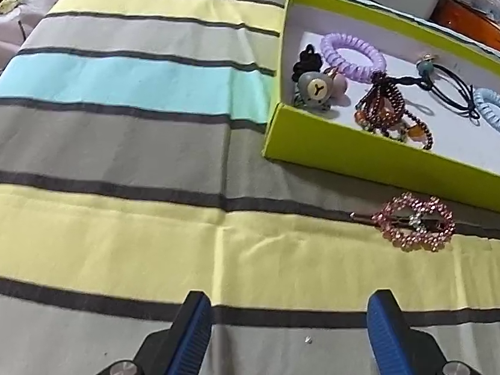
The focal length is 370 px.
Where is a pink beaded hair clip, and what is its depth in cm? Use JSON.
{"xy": [411, 222], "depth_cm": 17.8}
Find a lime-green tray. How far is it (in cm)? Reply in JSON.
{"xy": [304, 138], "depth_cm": 17.0}
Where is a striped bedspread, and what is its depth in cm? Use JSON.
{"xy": [107, 184], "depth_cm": 15.2}
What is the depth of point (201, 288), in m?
0.139
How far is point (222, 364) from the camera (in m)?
0.125
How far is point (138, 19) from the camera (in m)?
0.228
